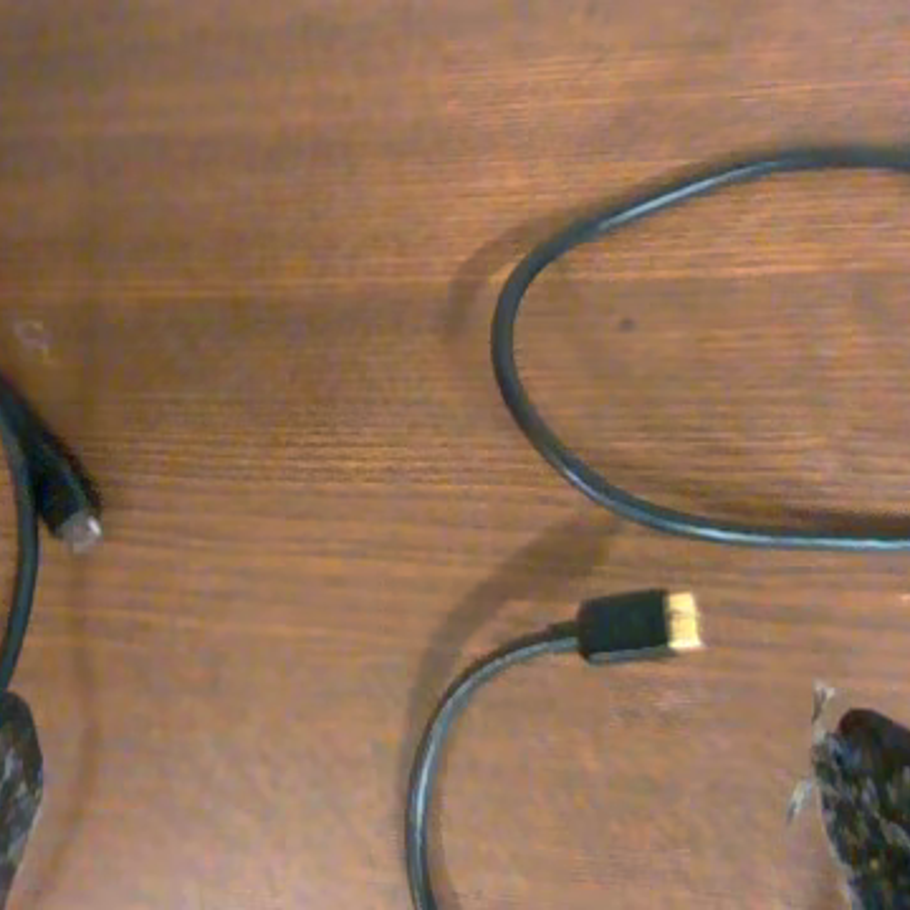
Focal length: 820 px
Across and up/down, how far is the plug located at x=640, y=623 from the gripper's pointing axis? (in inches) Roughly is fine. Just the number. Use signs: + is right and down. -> [+2, +2]
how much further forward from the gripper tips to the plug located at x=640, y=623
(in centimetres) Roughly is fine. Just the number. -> 9
